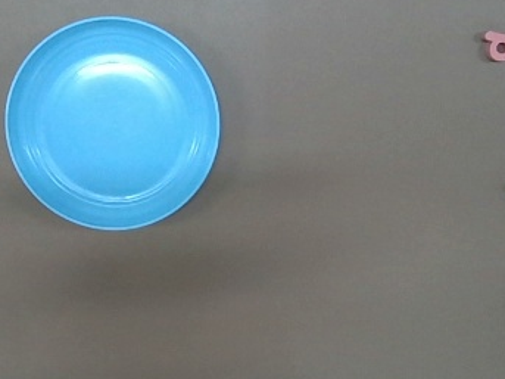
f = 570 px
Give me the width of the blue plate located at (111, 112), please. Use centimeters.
19.6
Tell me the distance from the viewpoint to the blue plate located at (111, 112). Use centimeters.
54.3
